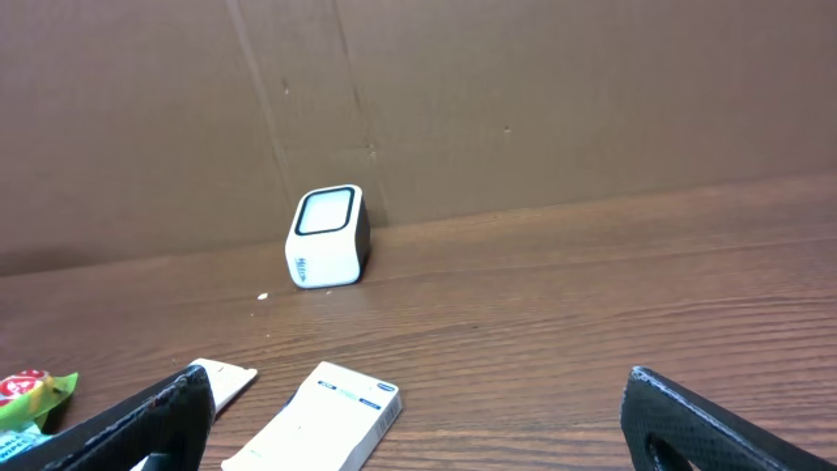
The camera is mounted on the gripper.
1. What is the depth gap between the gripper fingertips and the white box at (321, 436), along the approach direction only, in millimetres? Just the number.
133
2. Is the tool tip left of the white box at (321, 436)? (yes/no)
No
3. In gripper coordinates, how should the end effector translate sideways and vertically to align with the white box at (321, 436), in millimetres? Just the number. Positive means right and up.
[-65, -175]
